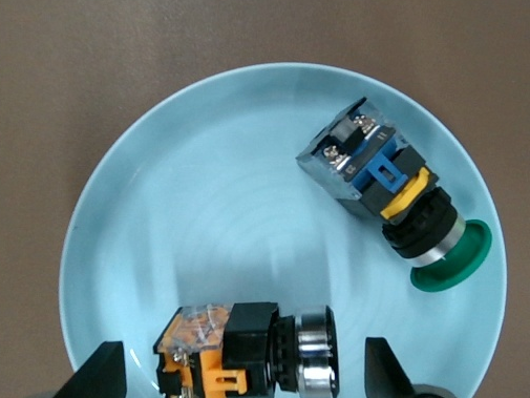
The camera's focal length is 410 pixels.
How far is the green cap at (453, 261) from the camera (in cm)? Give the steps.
True size ≈ 3.6 cm
Opposite edges: (421, 290), (490, 230)
Size in pixels = √((490 − 421)² + (290 − 230)²) = 91 px
Distance = focal length × true size / size in pixels = 410 × 3.6 / 91 = 16.2 cm
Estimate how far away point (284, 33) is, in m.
0.178
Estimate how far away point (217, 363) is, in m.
0.147
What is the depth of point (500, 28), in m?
0.186
